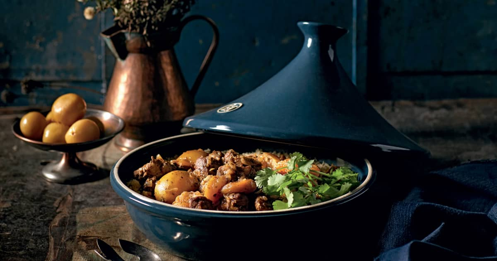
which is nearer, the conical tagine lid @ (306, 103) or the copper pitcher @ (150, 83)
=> conical tagine lid
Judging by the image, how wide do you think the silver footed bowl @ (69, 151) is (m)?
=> 0.127
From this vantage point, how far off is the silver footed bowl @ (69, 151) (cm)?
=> 101.0
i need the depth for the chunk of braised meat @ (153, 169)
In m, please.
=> 0.843
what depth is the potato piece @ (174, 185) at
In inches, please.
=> 31.6
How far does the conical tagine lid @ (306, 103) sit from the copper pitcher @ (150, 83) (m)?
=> 0.319
